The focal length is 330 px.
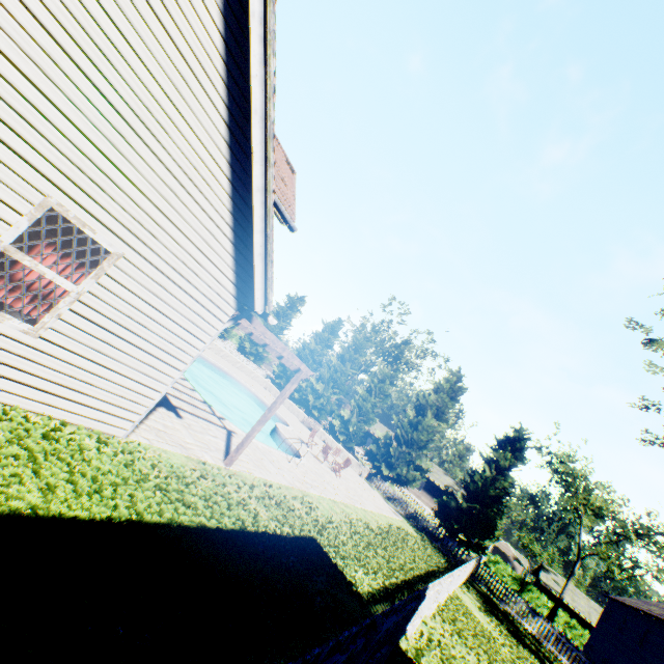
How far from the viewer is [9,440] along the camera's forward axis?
3.93 m

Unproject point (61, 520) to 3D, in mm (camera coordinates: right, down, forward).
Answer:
(-2797, 1949, 3436)

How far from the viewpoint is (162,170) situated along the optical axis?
4613mm

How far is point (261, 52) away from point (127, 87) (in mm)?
1798

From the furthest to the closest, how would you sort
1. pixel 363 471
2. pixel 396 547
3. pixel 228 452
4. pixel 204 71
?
pixel 363 471 > pixel 396 547 > pixel 228 452 > pixel 204 71

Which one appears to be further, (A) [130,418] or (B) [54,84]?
(A) [130,418]

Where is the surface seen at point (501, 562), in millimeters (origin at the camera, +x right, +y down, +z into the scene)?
(21076, 28682, 41250)

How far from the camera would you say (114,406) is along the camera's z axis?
18.2 feet

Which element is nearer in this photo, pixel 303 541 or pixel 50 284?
pixel 50 284

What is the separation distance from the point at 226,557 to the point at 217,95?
6.69 meters

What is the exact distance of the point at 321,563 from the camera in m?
7.32

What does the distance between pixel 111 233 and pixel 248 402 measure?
24.0 metres

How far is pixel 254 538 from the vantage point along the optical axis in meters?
5.97

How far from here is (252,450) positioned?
11281 millimetres

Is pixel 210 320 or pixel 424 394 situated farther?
pixel 424 394

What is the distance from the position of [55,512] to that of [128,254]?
10.7ft

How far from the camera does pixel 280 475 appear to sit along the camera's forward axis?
1109cm

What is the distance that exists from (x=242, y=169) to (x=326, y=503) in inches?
456

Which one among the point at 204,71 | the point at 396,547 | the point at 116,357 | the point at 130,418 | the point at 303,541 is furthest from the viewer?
the point at 396,547

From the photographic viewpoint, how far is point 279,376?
129ft

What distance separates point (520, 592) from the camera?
1551 inches

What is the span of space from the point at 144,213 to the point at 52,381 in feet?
9.03

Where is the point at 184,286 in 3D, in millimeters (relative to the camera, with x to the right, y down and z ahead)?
(-2454, -749, 5512)
